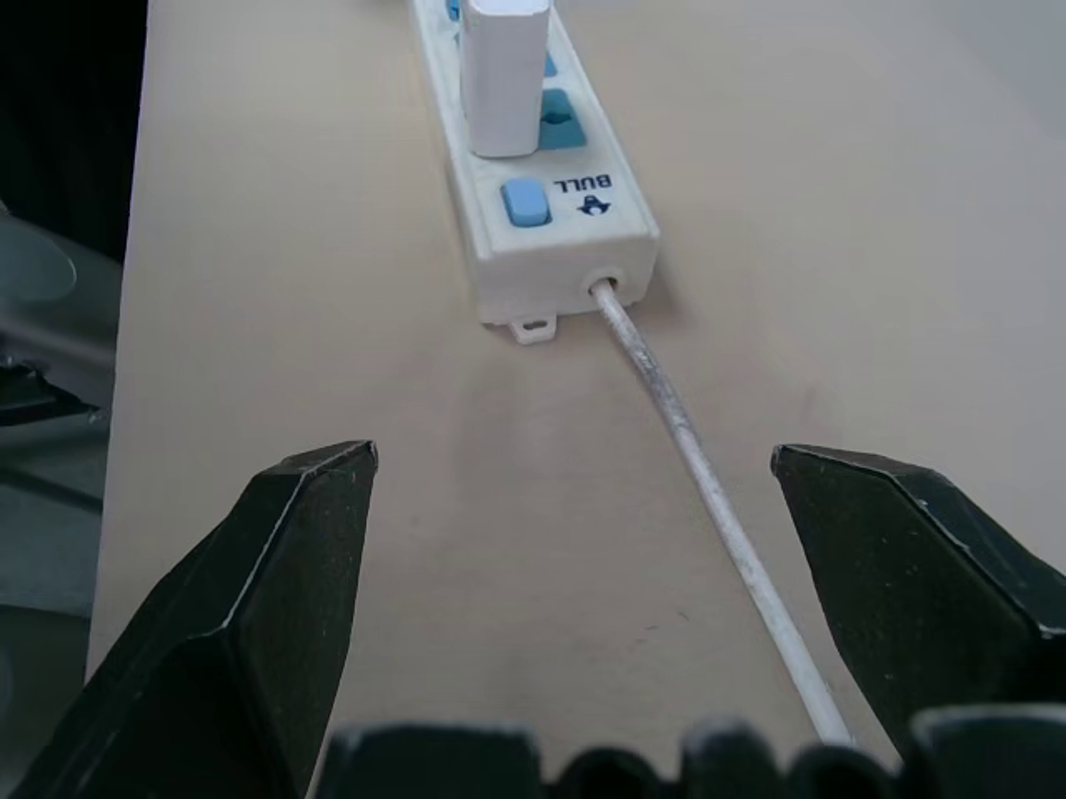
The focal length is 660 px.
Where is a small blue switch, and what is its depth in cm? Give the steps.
Location: (525, 202)
Opposite edges: (506, 206), (546, 198)
Apparent size = √((546 - 506)² + (206 - 198)²) = 41 px
Real size ≈ 1.3 cm
Depth = focal length × real size / apparent size = 660 × 1.3 / 41 = 20.9 cm
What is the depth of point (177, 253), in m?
0.23
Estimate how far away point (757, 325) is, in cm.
22.8
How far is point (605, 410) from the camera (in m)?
0.20
